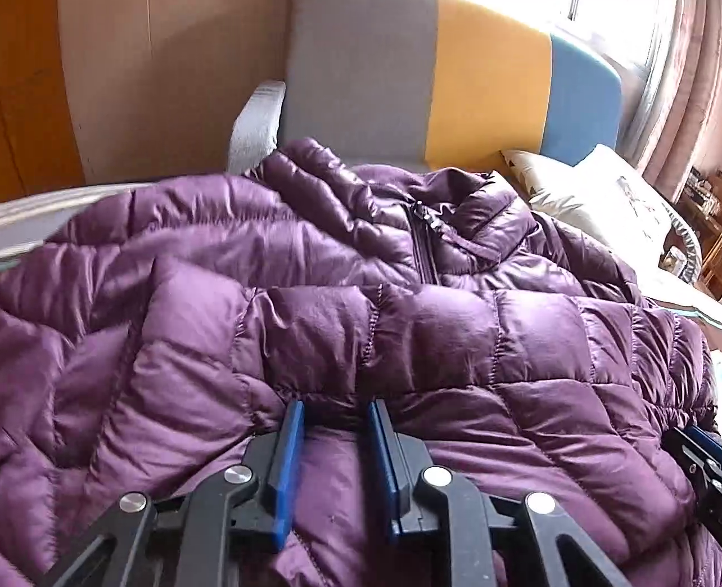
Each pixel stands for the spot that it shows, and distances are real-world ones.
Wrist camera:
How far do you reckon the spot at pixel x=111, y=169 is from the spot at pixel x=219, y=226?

Close to 1459 millimetres.

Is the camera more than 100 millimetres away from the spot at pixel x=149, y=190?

Yep

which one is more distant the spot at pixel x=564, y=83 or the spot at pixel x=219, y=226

It would be the spot at pixel x=564, y=83.

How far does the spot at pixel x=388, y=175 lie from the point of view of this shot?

The camera is 257 millimetres from the spot at pixel x=388, y=175.

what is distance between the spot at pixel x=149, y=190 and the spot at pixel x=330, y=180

104 millimetres or so.

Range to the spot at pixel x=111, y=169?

The depth is 1116 millimetres.

